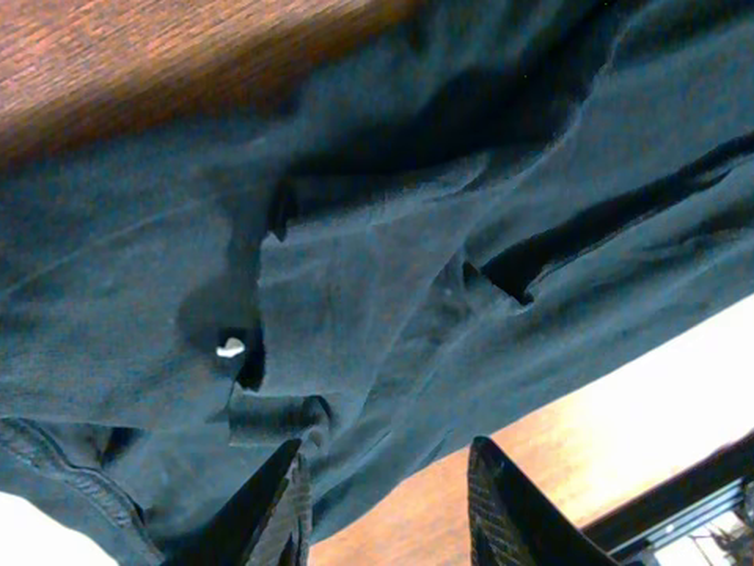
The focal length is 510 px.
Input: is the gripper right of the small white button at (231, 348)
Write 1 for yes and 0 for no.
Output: 1
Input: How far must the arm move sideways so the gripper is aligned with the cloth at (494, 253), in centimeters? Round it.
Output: Right by 4 centimeters.
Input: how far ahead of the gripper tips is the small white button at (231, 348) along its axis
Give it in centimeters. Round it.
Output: Around 6 centimeters.
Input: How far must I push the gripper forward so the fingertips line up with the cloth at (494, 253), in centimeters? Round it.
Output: Around 10 centimeters.
